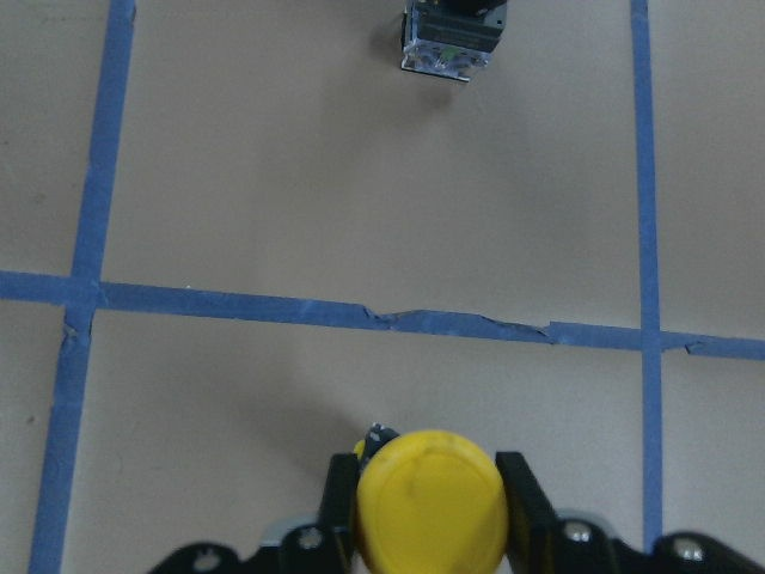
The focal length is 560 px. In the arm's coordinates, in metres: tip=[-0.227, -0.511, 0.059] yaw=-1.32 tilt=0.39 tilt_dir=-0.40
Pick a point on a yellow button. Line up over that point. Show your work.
Yellow button: at (429, 507)
Going straight down, the gripper lands at: (425, 487)
Offset right in the image ≈ -0.006 m
Offset up in the image ≈ -0.002 m
Image right, in the arm's axes = (cos(yaw), sin(yaw)) = (cos(-1.32), sin(-1.32)) = (0.248, -0.969)
Image up, in the arm's axes = (-sin(yaw), cos(yaw)) = (0.969, 0.248)
Move = offset right · image right + offset up · image up = -0.006 · (0.248, -0.969) + (-0.002) · (0.969, 0.248) = (-0.003, 0.005) m
Target = tip + move = (-0.227, -0.511) + (-0.003, 0.005) = (-0.230, -0.506) m
Length of the move = √((-0.003)² + 0.005²) = 0.006 m
Already lined up (within 0.02 m)? 0.006 < 0.02, so yes
